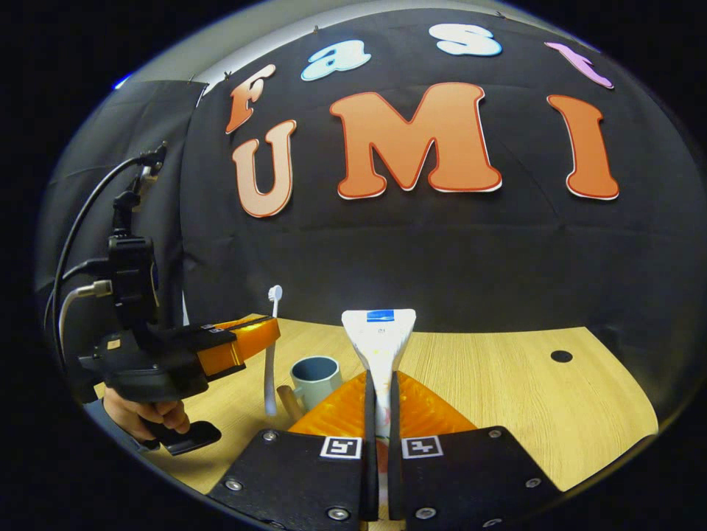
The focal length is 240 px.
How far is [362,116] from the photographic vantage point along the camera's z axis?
17.13 inches

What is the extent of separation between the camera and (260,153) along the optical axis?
1.960ft

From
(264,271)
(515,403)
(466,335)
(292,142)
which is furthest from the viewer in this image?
(264,271)

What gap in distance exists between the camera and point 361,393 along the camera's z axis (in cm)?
10.9

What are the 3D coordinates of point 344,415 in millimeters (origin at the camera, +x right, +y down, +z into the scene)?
(-6, 77, 87)

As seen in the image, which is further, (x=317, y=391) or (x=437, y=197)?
(x=437, y=197)

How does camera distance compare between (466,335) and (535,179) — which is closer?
(535,179)

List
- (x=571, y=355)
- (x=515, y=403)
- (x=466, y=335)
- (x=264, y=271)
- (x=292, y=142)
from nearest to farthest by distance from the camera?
(x=515, y=403) → (x=571, y=355) → (x=466, y=335) → (x=292, y=142) → (x=264, y=271)

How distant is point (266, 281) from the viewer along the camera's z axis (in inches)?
28.75

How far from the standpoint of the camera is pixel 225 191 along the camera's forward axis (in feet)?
2.35

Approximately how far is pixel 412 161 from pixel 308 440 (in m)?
0.50

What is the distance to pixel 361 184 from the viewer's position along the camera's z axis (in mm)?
493

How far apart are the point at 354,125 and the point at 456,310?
541 millimetres

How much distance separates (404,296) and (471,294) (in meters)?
0.16

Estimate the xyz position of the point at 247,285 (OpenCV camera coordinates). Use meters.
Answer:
(-0.383, 0.079, 0.785)

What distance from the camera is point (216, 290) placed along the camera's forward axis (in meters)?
0.79

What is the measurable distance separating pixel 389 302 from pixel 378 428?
0.48m

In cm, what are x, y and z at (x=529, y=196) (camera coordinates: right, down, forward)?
(33.7, -15.8, 34.2)

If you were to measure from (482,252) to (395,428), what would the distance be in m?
0.44

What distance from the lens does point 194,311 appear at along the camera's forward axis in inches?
30.88

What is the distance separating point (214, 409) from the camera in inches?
11.35

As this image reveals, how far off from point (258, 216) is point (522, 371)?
2.595ft

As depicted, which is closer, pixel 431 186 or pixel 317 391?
pixel 317 391
